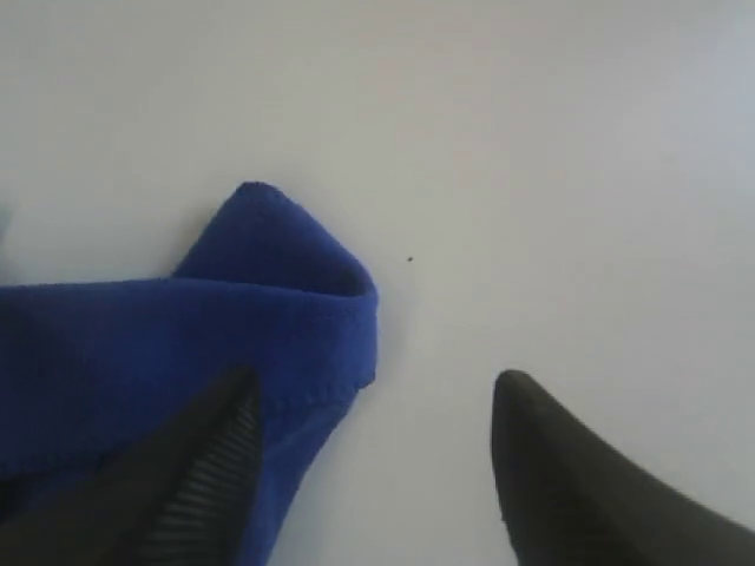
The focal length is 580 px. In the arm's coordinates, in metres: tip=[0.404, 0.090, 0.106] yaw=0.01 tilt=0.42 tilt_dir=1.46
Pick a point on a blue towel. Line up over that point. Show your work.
Blue towel: pixel (103, 360)
Spot straight below the gripper: (356, 366)
Offset right in the picture ≈ -0.077 m
Offset up in the picture ≈ 0.004 m
Picture right, in the arm's axes = (cos(yaw), sin(yaw)) = (cos(0.01), sin(0.01)) = (1.000, 0.010)
Picture up, in the arm's axes = (-sin(yaw), cos(yaw)) = (-0.010, 1.000)
Move = offset right × picture right + offset up × picture up = -0.077 × (1.000, 0.010) + 0.004 × (-0.010, 1.000) = (-0.077, 0.003) m
New position = tip + move = (0.404, 0.090) + (-0.077, 0.003) = (0.327, 0.093) m
Distance to move = √((-0.077)² + 0.003²) = 0.077 m
Lined up before moving (within 0.02 m)? 0.077 ≥ 0.02, so no
